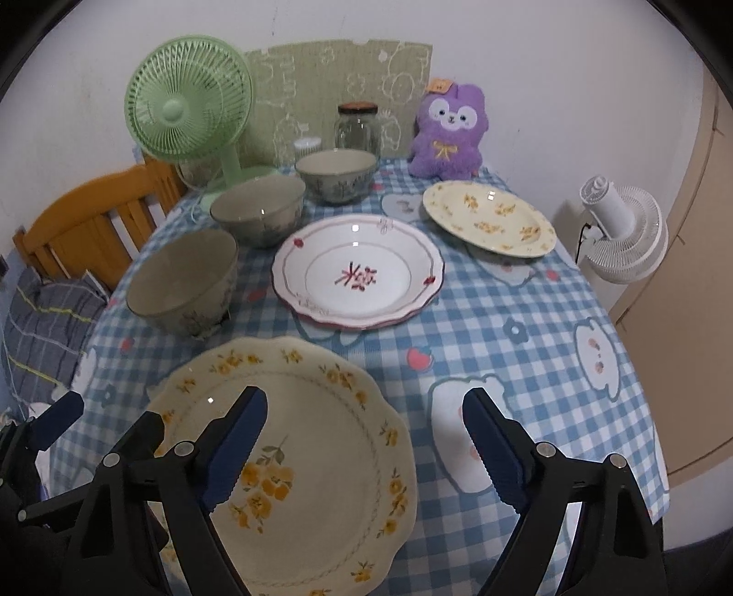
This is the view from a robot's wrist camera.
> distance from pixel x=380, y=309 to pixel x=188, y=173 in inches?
23.2
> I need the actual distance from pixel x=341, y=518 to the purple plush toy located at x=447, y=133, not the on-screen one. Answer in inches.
21.8
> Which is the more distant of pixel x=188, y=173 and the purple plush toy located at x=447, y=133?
pixel x=188, y=173
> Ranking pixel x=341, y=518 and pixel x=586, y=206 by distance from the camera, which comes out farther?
pixel x=586, y=206
